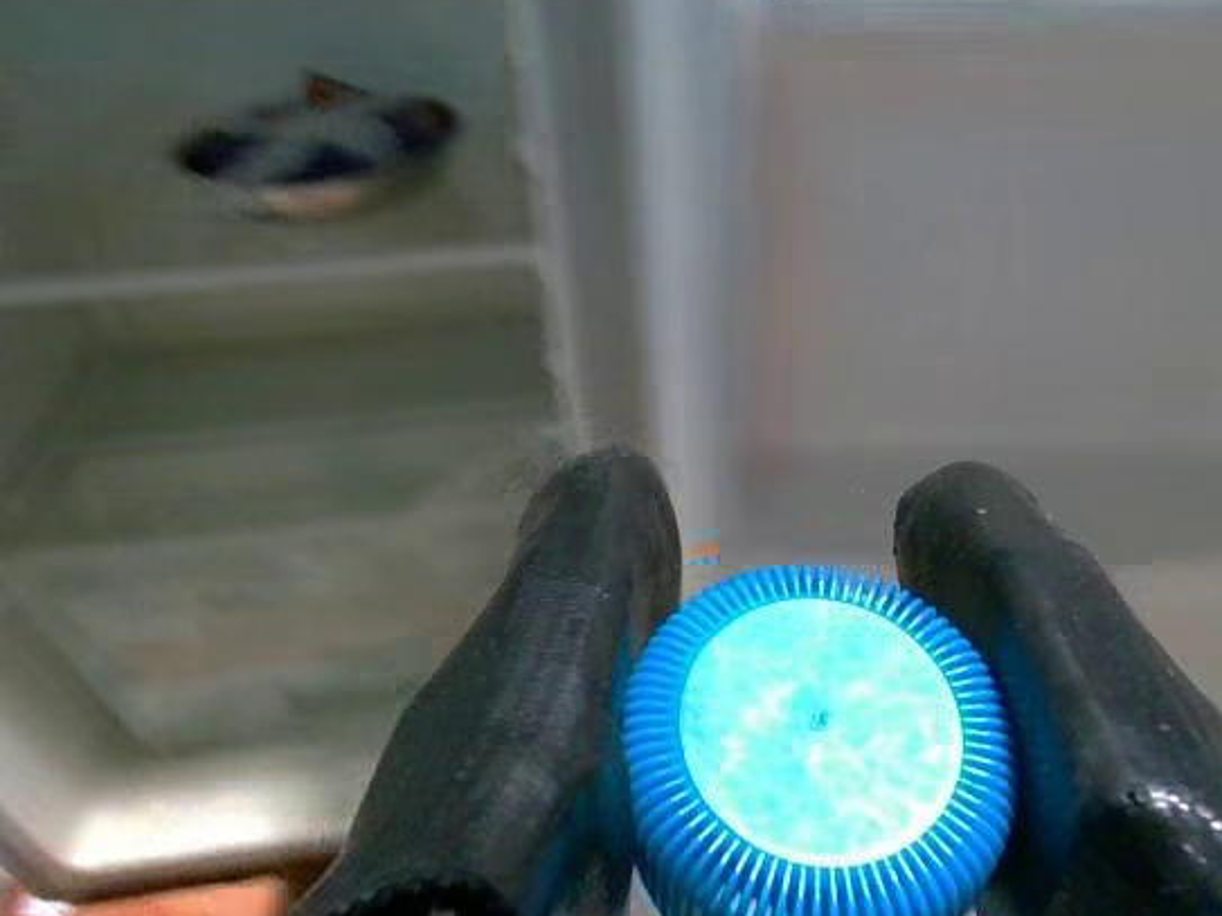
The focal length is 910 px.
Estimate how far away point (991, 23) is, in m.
0.193
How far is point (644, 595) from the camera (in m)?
0.080
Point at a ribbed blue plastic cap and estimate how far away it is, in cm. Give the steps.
Pixel: (818, 743)
Edges: (631, 780), (1011, 780)
Size in pixels = 1011 − 631 = 380 px
Physical size ≈ 2.8 cm
Distance = focal length × physical size / size in pixels = 910 × 2.8 / 380 = 6.7 cm
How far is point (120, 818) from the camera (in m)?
0.663
